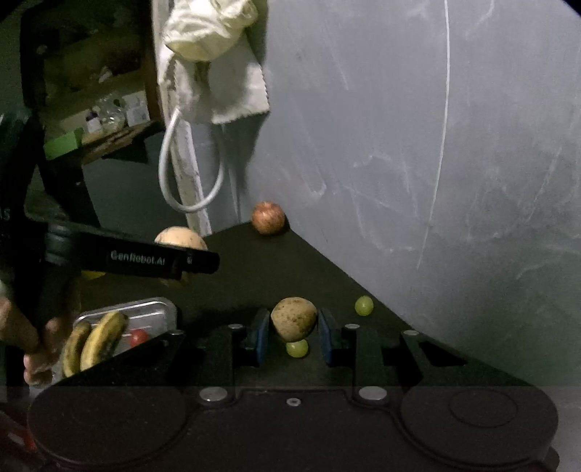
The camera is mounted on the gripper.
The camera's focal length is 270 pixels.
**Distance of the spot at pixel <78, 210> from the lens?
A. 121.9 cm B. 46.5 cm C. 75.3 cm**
A. 121.9 cm

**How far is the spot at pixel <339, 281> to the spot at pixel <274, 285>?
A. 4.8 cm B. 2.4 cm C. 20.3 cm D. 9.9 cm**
D. 9.9 cm

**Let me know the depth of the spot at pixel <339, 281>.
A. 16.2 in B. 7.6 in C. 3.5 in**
A. 16.2 in

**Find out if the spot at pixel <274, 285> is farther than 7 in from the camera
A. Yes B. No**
A. Yes

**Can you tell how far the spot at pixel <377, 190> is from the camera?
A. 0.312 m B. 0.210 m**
A. 0.312 m

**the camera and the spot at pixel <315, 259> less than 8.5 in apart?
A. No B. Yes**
A. No

